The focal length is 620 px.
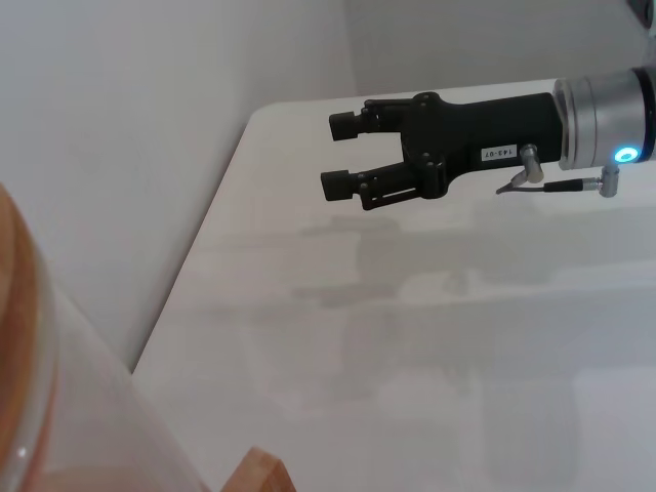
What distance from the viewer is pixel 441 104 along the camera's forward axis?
38.9 centimetres

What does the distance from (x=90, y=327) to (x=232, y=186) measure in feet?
0.740

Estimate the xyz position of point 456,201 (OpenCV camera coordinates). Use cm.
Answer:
(11.7, -4.2, 54.0)

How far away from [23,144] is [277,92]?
0.457 m

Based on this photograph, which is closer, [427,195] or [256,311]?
[427,195]

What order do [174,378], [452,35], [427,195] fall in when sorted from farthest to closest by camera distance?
[452,35] → [174,378] → [427,195]

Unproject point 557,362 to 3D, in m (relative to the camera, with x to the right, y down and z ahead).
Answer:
(0.153, 0.074, 0.410)

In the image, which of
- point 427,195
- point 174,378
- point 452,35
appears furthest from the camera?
point 452,35

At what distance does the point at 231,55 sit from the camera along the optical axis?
0.657m

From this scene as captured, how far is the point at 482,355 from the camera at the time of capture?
424 millimetres

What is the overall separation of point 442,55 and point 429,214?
2.157 feet

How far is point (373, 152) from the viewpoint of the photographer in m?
0.615

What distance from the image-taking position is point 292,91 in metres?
0.852

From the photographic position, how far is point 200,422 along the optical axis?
0.427 metres

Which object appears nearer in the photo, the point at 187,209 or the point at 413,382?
the point at 413,382

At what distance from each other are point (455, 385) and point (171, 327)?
0.226 m

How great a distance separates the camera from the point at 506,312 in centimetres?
44.6

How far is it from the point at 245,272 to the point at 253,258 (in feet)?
0.054

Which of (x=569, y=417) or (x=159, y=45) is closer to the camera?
(x=569, y=417)

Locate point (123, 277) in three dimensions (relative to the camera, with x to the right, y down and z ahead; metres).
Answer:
(-0.151, 0.021, 0.479)

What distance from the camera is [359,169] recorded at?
0.599 m

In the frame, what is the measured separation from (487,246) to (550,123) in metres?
0.152

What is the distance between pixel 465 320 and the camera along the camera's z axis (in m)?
0.448
